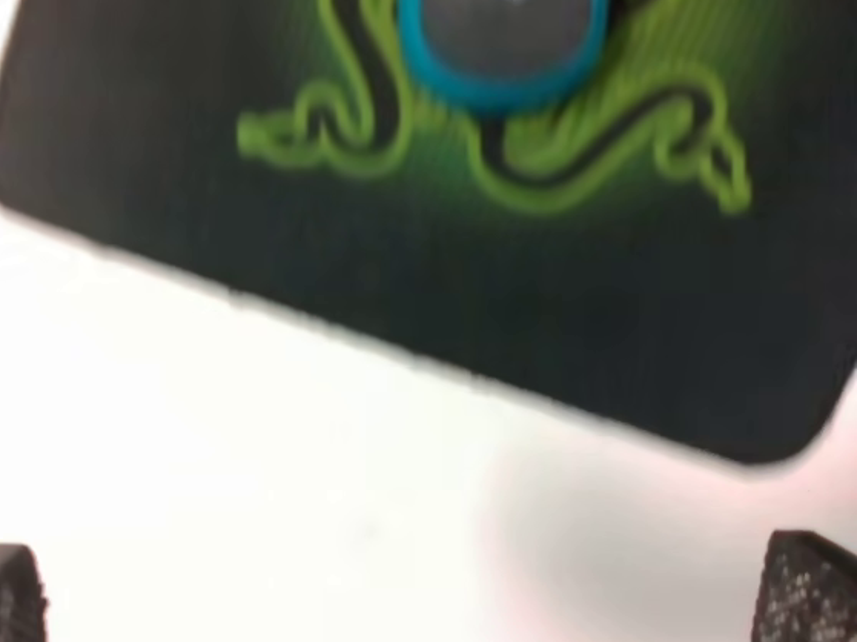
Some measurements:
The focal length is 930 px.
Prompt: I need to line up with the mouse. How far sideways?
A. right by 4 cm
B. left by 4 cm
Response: A

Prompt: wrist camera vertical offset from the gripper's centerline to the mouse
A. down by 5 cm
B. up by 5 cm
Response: B

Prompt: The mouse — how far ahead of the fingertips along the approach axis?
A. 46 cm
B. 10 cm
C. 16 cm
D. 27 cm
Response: C

